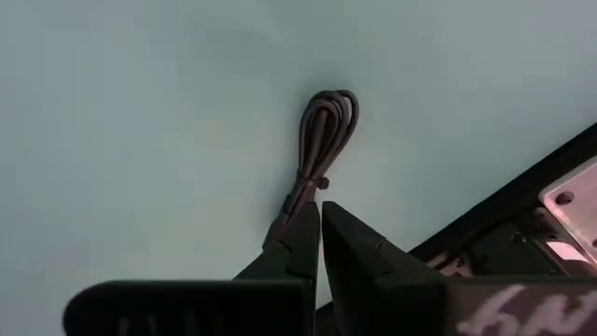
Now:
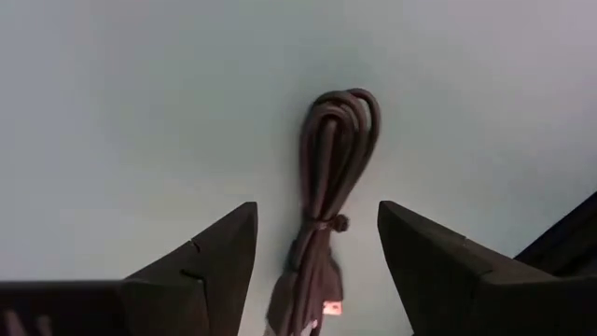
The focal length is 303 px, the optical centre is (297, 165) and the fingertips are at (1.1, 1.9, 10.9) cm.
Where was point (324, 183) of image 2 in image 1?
[315, 153]
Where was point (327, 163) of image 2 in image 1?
[319, 140]
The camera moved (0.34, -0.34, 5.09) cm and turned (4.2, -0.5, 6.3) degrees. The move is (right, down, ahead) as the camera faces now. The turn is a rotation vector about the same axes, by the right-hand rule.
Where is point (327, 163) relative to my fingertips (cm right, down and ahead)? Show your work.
Same point in image 1: (319, 140)
Lens distortion: small
With the camera's turn undone = (319, 140) rotated by (-4.2, 0.5, -6.3) degrees = (320, 160)
Parallax in x = 320 - 327 = -7 px, too small to triangulate
Estimated depth ≈ 12.5 cm
Right of the camera = (x - centre x) · depth / focal length = (327 - 297) · 12.5 / 303 = 1.2 cm
Down from the camera = (y - centre y) · depth / focal length = (163 - 165) · 12.5 / 303 = -0.1 cm
From the fingertips = (right, down, depth) - fingertips = (1.2, -0.1, 12.5) - (1.1, 1.9, 10.9) = (0.1, -2.0, 1.6) cm
Is that point where the fingertips would close? no
